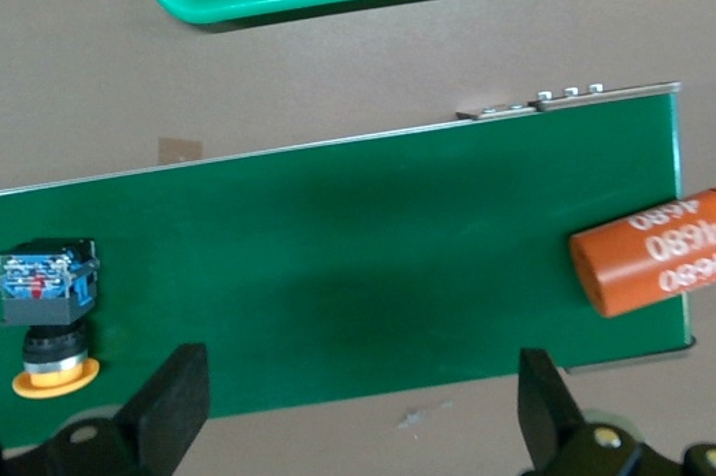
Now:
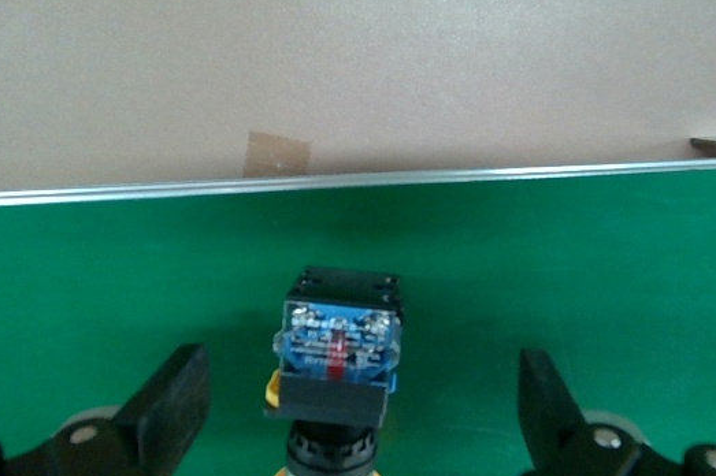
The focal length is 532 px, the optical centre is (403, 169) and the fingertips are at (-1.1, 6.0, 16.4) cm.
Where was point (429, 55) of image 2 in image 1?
[274, 74]
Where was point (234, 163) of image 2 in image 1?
[151, 160]
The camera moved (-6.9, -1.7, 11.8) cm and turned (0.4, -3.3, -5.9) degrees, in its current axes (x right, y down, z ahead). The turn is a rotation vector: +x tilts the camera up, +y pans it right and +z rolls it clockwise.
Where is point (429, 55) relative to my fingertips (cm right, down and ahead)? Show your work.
Match in image 1: (274, 74)
Lens distortion: small
With the camera's turn undone = (274, 74) rotated by (-0.4, 3.3, 5.9) degrees = (316, 68)
Disparity in x = 316 − 429 = -113 px
Pixels from centre = 316 − 403 = -87 px
Depth = (focal length × move right − pixels from centre × move ahead) / disparity = (532 × (-6.9) − (-87) × 11.8) / (-113) = (-3670.8 − (-1026.6)) / (-113) = -2644.2 / (-113) = 23.4 cm
Right of the camera = (x − centre x) × depth / focal length = (429 − 403) × 23.4 / 532 = 1.1 cm
Down from the camera = (y − centre y) × depth / focal length = (55 − 169) × 23.4 / 532 = -5.0 cm
Offset = (right, down, depth) − fingertips = (1.1, -5.0, 23.4) − (-1.1, 6.0, 16.4) = (2.2, -11.0, 7.0) cm
Would closing now pinch that exact spot? no
